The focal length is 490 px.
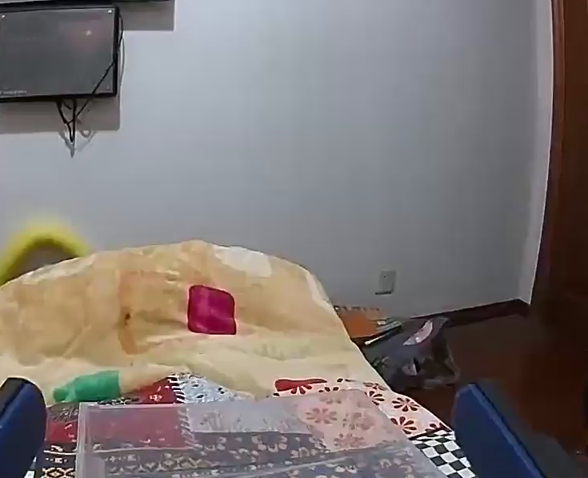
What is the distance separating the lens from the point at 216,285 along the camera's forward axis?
0.848m

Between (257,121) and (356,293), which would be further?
(356,293)

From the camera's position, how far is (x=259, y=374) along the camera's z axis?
0.706 meters

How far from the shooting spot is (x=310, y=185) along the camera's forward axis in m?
1.759

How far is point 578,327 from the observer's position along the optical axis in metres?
1.949

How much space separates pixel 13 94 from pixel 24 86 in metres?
0.043

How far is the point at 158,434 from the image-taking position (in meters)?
0.388

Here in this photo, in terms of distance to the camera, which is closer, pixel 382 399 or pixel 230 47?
pixel 382 399

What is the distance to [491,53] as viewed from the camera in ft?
6.377

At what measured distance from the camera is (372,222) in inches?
74.60

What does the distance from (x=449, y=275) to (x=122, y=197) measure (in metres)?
1.414

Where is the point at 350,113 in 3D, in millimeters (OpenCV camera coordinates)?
(208, -457, 1750)

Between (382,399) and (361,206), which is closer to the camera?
(382,399)

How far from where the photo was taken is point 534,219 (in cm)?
222.5

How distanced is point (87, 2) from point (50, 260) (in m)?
0.827

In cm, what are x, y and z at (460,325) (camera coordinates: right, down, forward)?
(79.0, 40.3, 221.1)

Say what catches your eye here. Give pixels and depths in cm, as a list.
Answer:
- smaller screen (58,53): 126.4 cm
- cream quilt (154,311): 77.4 cm

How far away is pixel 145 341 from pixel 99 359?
7.8cm
